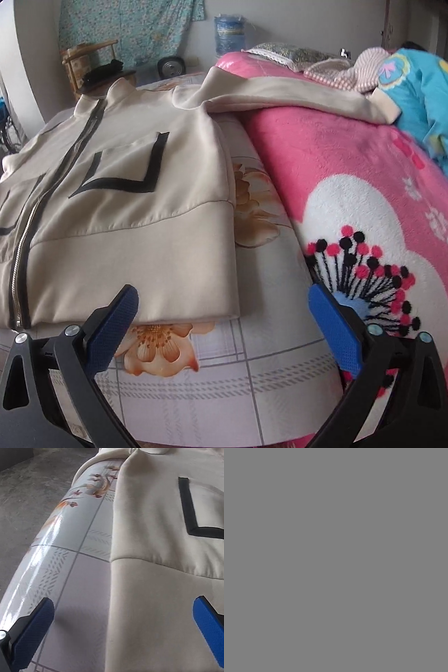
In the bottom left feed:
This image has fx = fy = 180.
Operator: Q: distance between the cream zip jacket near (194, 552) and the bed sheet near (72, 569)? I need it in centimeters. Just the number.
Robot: 12
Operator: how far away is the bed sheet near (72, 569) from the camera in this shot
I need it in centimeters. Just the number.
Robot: 14
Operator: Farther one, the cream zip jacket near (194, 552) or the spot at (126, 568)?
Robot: cream zip jacket near (194, 552)
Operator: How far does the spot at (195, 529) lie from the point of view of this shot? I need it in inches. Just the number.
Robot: 7
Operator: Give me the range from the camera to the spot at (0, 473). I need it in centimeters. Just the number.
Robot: 100
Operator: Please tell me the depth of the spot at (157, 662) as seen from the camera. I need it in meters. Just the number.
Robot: 0.11
